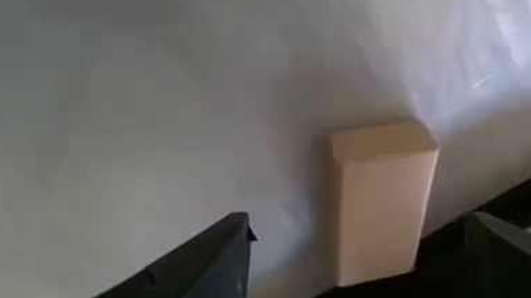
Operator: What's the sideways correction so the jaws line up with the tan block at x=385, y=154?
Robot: Right 1.1 cm
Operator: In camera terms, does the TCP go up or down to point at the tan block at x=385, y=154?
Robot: Up
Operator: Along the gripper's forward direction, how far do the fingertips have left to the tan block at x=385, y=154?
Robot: Roughly 2.3 cm
